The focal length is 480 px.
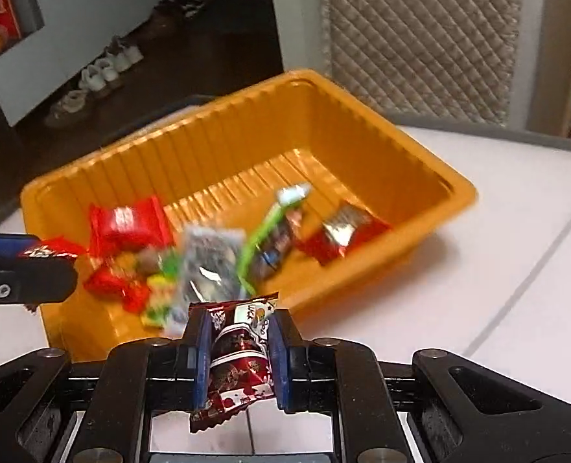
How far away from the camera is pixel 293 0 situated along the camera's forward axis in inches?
48.78

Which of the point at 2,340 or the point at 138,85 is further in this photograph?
the point at 138,85

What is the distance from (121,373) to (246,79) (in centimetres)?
208.0

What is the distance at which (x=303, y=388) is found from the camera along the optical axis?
0.097m

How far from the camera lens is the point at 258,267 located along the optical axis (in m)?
0.313

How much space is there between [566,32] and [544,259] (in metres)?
0.684

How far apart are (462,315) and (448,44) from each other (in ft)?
2.605

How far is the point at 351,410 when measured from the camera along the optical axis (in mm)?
73

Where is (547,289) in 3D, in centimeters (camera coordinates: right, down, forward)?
(19.0, 4.3, 31.1)

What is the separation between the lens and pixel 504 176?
0.395m

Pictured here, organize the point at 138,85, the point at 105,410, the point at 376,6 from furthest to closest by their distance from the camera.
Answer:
the point at 138,85 → the point at 376,6 → the point at 105,410

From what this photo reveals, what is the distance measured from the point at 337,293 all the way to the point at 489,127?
257mm

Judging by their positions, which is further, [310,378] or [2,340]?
[2,340]

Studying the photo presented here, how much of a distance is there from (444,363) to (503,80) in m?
1.001

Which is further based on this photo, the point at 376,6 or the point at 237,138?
the point at 376,6

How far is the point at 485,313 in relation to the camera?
30.6 centimetres

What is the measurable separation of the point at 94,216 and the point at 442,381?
1.105 ft

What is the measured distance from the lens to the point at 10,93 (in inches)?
71.82

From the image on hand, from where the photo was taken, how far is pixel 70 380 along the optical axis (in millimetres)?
83

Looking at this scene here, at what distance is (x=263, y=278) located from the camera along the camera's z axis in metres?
0.321

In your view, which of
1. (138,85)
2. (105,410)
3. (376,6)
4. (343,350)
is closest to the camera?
(105,410)

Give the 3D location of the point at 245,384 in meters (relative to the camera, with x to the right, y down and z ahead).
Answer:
(-0.010, 0.042, 0.128)

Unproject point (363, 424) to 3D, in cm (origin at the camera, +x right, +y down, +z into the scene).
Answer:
(1.2, 2.9, 6.9)
